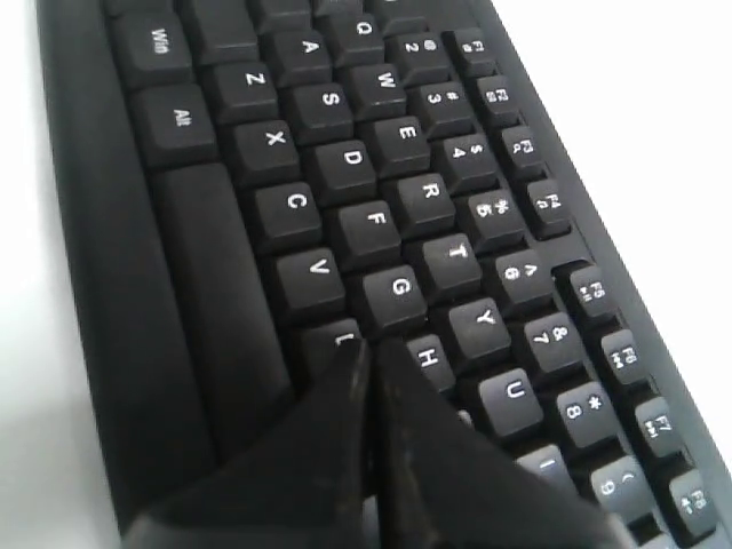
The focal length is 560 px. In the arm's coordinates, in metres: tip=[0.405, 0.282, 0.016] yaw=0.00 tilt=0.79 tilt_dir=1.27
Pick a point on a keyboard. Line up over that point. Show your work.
Keyboard: at (295, 177)
Going straight down, the gripper lands at: (359, 415)
Offset right in the picture ~ -0.017 m
Offset up in the picture ~ 0.060 m
Picture right, in the arm's axes = (cos(yaw), sin(yaw)) = (cos(0.00), sin(0.00)) = (1.000, 0.000)
Picture up, in the arm's axes = (-sin(yaw), cos(yaw)) = (0.000, 1.000)
Move = offset right * picture right + offset up * picture up = -0.017 * (1.000, 0.000) + 0.060 * (0.000, 1.000) = (-0.017, 0.060) m
New position = tip + move = (0.405, 0.282) + (-0.017, 0.060) = (0.388, 0.342) m
Distance to move = sqrt((-0.017)**2 + 0.060**2) = 0.062 m
Lined up already (within 0.02 m)? 0.062 >= 0.02, so no
